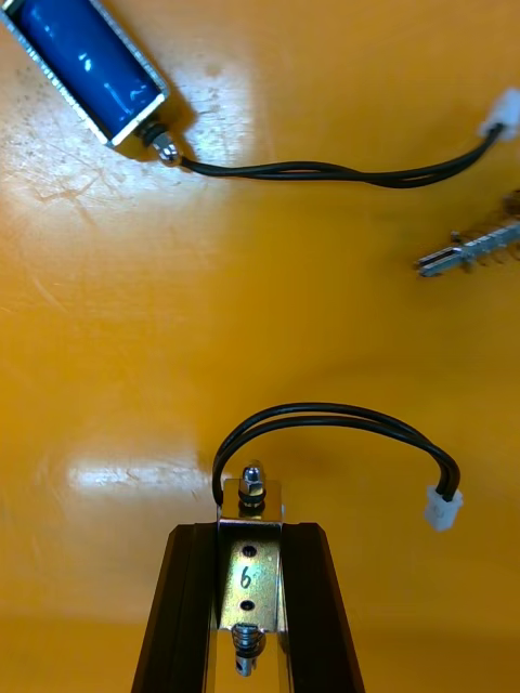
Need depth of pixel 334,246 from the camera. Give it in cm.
Estimated at 9.6 cm.
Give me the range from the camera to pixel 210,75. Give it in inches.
I'd estimate 3.4 in.
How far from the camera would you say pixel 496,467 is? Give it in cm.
About 11.3 cm.
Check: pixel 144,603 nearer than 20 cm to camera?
yes
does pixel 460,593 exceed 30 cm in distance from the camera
no
